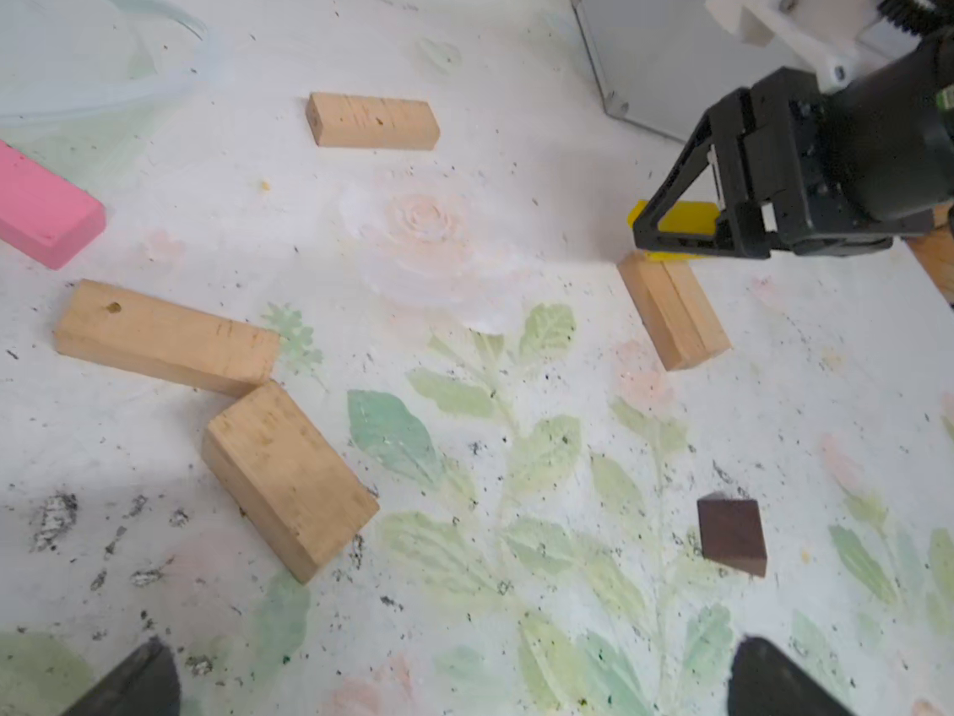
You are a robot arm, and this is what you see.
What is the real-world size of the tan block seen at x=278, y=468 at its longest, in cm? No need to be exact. approx. 6 cm
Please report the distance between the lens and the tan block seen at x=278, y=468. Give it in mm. approx. 195 mm
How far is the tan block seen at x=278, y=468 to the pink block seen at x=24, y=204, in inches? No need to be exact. approx. 6 in
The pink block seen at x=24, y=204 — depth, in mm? approx. 219 mm
